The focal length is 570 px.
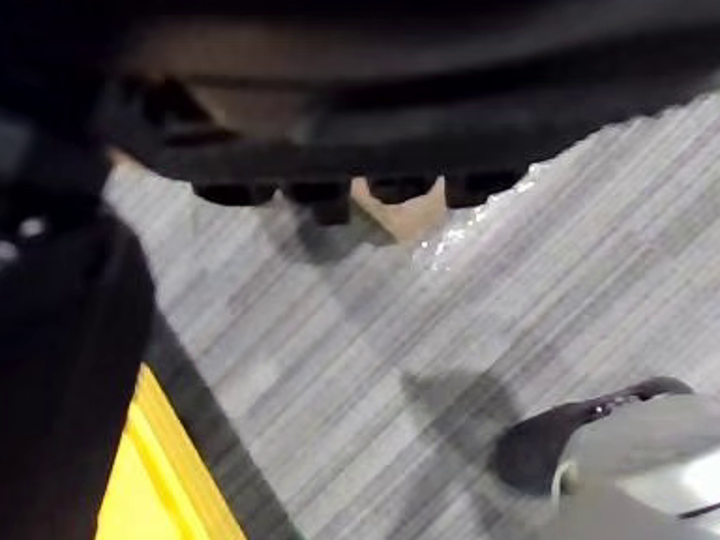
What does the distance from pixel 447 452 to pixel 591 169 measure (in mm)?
345

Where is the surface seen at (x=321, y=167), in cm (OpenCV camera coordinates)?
(-0.5, -1.3, 7.4)

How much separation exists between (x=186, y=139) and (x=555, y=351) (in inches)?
23.80

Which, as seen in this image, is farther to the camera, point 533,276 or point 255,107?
point 533,276

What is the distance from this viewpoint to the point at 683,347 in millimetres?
585

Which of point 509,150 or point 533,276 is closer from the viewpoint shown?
point 509,150

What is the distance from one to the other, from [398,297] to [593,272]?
0.207 metres

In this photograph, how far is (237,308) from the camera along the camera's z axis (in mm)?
741

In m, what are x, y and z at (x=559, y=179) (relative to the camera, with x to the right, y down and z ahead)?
(0.218, -0.098, 0.657)

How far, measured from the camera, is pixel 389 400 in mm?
652

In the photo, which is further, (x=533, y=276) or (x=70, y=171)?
(x=533, y=276)

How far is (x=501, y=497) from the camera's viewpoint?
59.6cm

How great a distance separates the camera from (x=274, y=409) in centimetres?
69.2

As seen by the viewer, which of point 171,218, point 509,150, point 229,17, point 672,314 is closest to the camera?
point 229,17

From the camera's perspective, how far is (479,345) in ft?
2.094

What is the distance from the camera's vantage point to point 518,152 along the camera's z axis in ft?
0.246

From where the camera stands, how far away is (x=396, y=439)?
2.100 feet

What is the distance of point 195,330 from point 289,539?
0.956 feet

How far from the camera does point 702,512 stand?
0.227 meters

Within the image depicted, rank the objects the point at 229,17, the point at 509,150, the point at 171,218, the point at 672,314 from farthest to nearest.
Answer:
the point at 171,218 > the point at 672,314 > the point at 509,150 > the point at 229,17

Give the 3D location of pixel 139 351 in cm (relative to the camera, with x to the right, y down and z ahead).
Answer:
(-2.4, 0.9, 6.0)

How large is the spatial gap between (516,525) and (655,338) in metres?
0.233

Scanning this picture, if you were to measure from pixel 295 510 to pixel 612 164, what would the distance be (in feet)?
1.727
